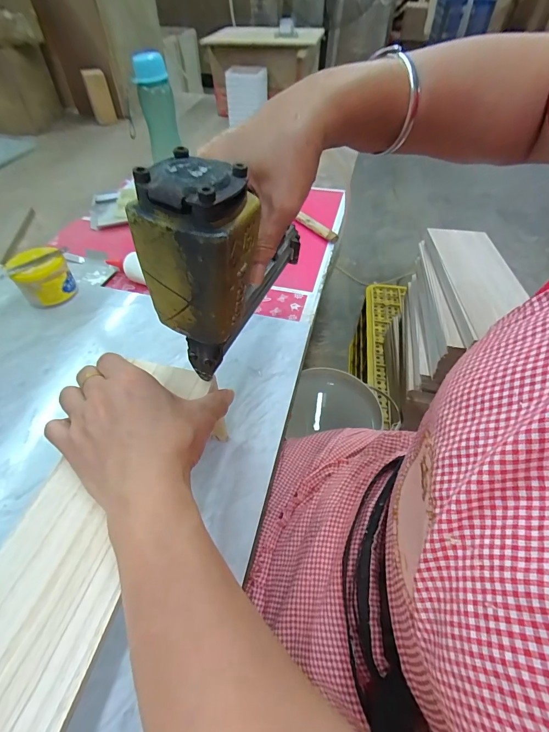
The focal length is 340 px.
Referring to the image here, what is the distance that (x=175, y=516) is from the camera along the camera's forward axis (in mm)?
182

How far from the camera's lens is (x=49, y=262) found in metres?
0.513

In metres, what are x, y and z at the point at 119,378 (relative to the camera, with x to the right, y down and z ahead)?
(-0.116, 0.010, 0.257)

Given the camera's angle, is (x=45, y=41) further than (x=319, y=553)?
Yes

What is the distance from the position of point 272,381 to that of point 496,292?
0.426 meters

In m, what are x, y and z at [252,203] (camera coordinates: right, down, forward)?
(-0.012, -0.093, 0.196)

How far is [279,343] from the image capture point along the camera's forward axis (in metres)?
0.499

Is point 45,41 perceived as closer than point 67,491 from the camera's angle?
No

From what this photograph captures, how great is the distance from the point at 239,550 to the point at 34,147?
51.21 inches

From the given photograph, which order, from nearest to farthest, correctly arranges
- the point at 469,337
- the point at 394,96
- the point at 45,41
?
1. the point at 394,96
2. the point at 469,337
3. the point at 45,41

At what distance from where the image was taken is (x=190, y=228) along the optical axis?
17.1 centimetres

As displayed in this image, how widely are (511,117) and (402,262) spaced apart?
1960mm

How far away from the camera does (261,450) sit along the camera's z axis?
0.392m

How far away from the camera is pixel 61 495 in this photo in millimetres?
242

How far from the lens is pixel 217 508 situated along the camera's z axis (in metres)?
0.349

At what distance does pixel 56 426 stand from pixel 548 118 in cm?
44.3

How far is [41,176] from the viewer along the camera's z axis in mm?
934

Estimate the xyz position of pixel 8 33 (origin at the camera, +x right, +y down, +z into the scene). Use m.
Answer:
(-0.744, -0.931, 0.958)

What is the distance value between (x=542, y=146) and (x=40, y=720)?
502mm

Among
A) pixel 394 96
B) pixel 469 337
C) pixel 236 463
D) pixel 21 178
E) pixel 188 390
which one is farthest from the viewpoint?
pixel 21 178

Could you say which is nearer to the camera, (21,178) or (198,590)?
(198,590)

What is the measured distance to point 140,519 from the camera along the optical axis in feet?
0.593

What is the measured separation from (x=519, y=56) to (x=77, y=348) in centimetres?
55.2
